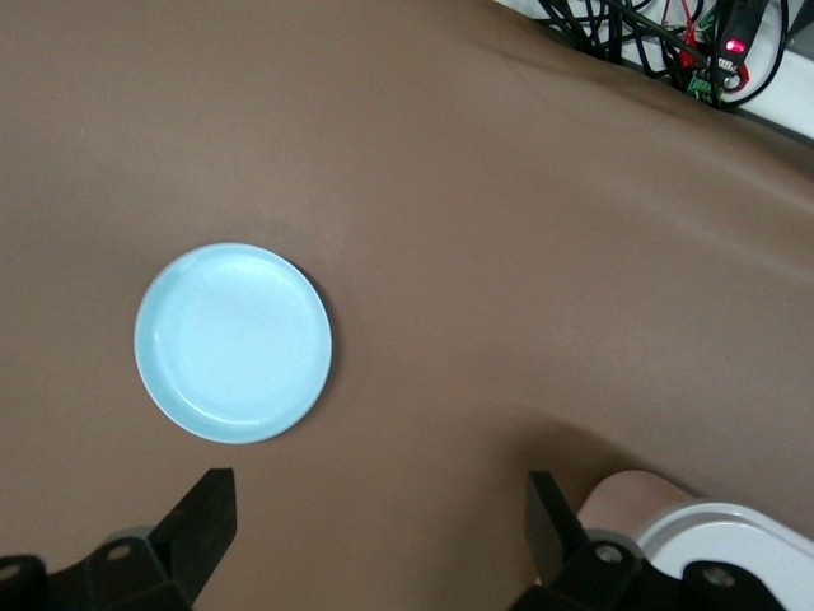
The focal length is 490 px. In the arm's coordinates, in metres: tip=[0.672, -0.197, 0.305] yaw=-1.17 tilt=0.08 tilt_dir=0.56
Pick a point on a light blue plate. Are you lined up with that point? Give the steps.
Light blue plate: pixel (233, 340)
Going straight down, the gripper lands at: (405, 373)
Offset right in the image ≈ -0.162 m
Offset up in the image ≈ 0.036 m
Image right, in the arm's axes = (cos(yaw), sin(yaw)) = (cos(-1.17), sin(-1.17)) = (0.390, -0.921)
Image up, in the arm's axes = (-sin(yaw), cos(yaw)) = (0.921, 0.390)
Move = offset right · image right + offset up · image up = -0.162 · (0.390, -0.921) + 0.036 · (0.921, 0.390) = (-0.030, 0.163) m
Goal = tip + move = (0.672, -0.197) + (-0.030, 0.163) = (0.642, -0.034) m
Length of the move = √((-0.030)² + 0.163²) = 0.166 m
Lined up (within 0.02 m)? 0.166 ≥ 0.02, so no
